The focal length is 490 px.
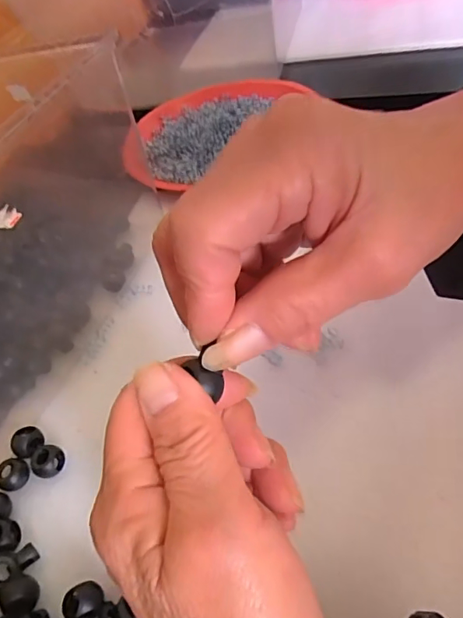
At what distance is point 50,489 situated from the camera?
301 mm

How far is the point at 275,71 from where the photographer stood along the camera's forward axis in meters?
0.751

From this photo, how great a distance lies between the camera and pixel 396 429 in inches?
10.93

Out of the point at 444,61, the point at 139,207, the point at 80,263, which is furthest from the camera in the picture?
the point at 444,61

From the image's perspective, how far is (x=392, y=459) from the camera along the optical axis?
26.8 centimetres

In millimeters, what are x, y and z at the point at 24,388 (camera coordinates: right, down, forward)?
(-147, 56, 350)

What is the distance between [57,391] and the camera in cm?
34.7

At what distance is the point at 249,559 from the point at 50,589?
0.611ft

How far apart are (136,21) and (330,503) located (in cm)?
98.7

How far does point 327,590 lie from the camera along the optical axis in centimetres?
23.1

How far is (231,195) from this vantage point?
0.148m

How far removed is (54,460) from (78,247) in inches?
8.09

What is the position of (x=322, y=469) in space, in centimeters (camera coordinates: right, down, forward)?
(5.0, 8.7, 26.5)

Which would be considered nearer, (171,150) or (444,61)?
(171,150)

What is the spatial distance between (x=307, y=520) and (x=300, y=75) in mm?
662

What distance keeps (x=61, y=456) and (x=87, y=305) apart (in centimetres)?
12.7

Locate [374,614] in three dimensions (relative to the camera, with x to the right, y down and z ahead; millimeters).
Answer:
(65, 139, 221)

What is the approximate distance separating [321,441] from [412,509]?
0.056 m

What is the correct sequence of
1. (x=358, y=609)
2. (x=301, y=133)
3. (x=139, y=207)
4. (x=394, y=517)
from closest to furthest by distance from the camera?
(x=301, y=133) < (x=358, y=609) < (x=394, y=517) < (x=139, y=207)

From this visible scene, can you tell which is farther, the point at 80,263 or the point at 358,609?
the point at 80,263

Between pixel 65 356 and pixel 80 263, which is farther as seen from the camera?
pixel 80 263

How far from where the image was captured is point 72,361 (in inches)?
14.34

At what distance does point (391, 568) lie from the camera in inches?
9.20
